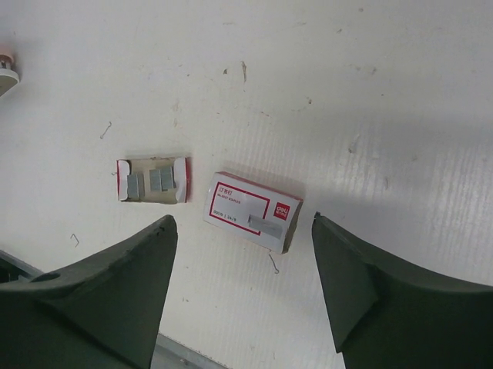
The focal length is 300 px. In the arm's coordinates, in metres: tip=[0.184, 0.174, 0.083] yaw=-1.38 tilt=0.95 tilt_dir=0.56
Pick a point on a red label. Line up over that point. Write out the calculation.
Red label: pixel (281, 211)
Spot straight below the gripper: (282, 211)
Gap right in the image: about -0.001 m
Gap up in the image: about 0.000 m
Image right, in the arm's axes = (cos(yaw), sin(yaw)) = (cos(-1.38), sin(-1.38)) = (0.190, -0.982)
Image up, in the arm's axes = (-sin(yaw), cos(yaw)) = (0.982, 0.190)
Move = gap right * image right + gap up * image up = -0.001 * (0.190, -0.982) + 0.000 * (0.982, 0.190) = (0.000, 0.001) m
New position = tip + move = (0.184, 0.174) + (0.000, 0.001) = (0.184, 0.175) m
Length of the move = sqrt(0.000^2 + 0.001^2) = 0.001 m
Lined up before the move (within 0.02 m)? 0.001 < 0.02, so yes
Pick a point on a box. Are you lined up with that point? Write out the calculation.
Box: pixel (256, 211)
Spot straight below the gripper: (282, 211)
Gap right in the image: about -0.020 m
Gap up in the image: about -0.001 m
Image right, in the arm's axes = (cos(yaw), sin(yaw)) = (cos(-1.38), sin(-1.38)) = (0.190, -0.982)
Image up, in the arm's axes = (-sin(yaw), cos(yaw)) = (0.982, 0.190)
Move = gap right * image right + gap up * image up = -0.020 * (0.190, -0.982) + (-0.001) * (0.982, 0.190) = (-0.005, 0.019) m
New position = tip + move = (0.184, 0.174) + (-0.005, 0.019) = (0.179, 0.193) m
Length of the move = sqrt((-0.005)^2 + 0.019^2) = 0.01965 m
Lined up (within 0.02 m)? 0.01965 < 0.02, so yes
